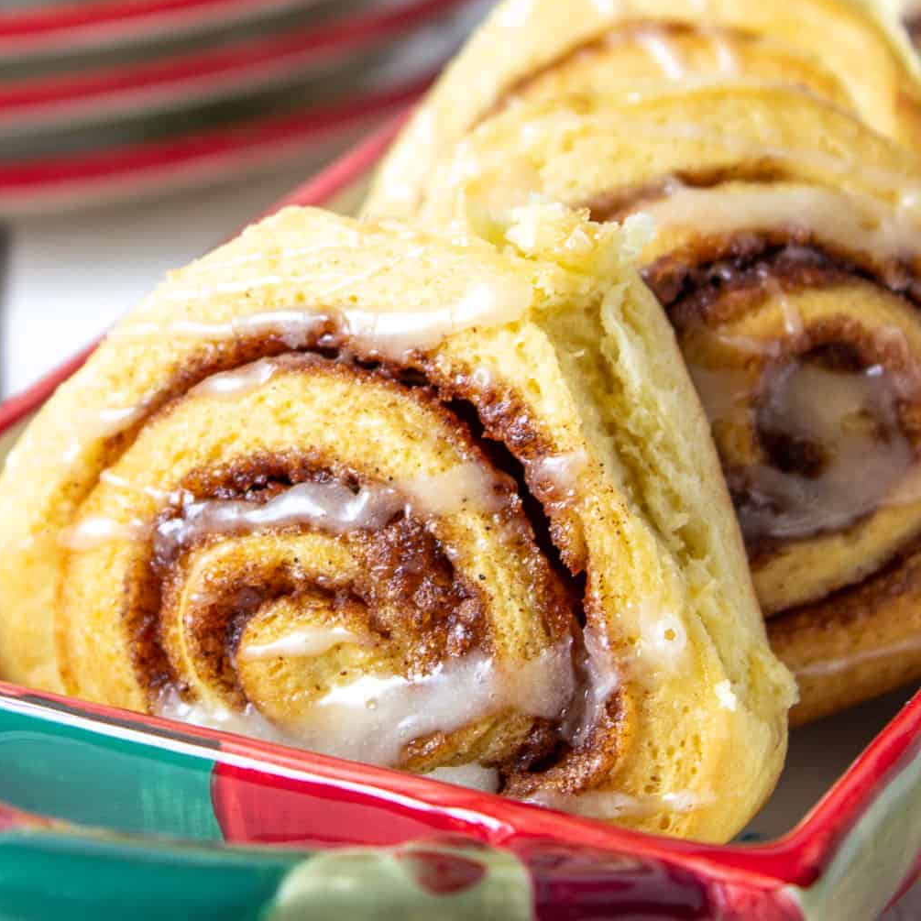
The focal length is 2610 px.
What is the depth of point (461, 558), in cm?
26.8
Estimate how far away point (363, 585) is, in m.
0.271
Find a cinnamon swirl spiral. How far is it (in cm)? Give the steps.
Pixel: (400, 521)
Edges: (26, 433), (757, 615)
Span in pixels = √((757 - 26)² + (615 - 433)²) = 753 px
True span ≈ 7.8 cm
Distance from the camera = focal length · true span / span in pixels = 2610 · 7.8 / 753 = 27.0 cm
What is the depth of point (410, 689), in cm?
27.0
